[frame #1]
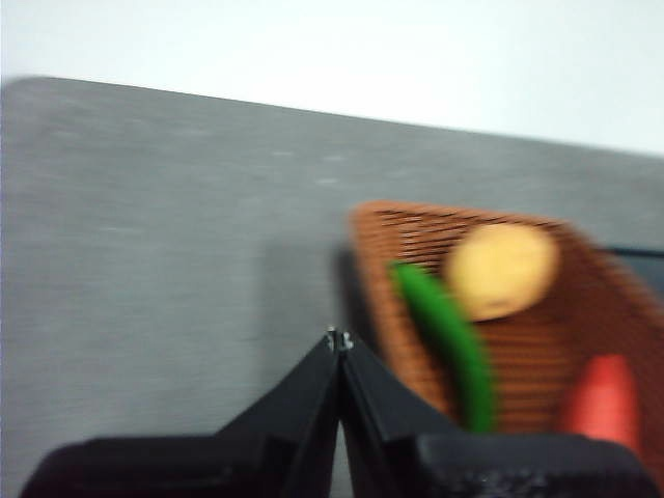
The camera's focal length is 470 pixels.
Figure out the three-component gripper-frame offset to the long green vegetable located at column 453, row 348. right: 6.6 cm, then down: 7.9 cm, then forward: 12.4 cm
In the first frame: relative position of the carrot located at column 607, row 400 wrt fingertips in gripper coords right: 15.0 cm, then down: 10.0 cm, then forward: 10.4 cm
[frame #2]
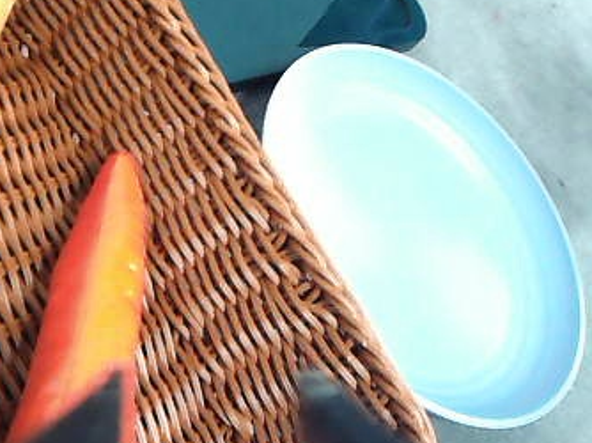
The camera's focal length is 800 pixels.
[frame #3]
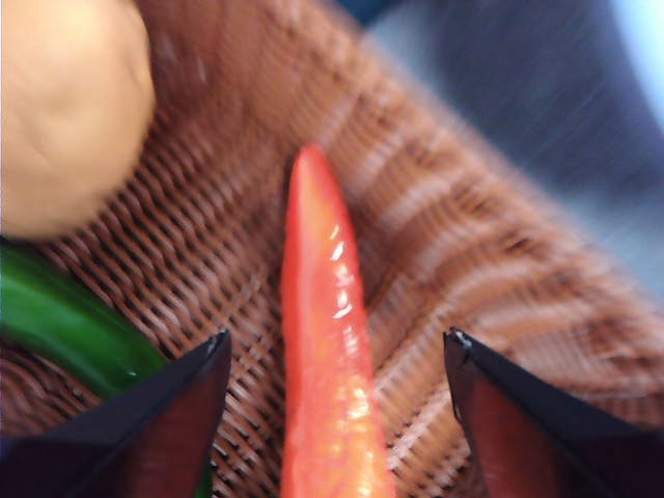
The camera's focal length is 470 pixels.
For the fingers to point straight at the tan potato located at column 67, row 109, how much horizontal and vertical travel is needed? left: 8.3 cm, then up: 6.1 cm
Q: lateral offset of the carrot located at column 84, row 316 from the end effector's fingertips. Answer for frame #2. left: 4.0 cm
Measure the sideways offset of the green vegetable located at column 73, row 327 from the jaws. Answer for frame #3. left: 9.0 cm
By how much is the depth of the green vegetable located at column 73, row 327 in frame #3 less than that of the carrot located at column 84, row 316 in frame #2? 8.9 cm
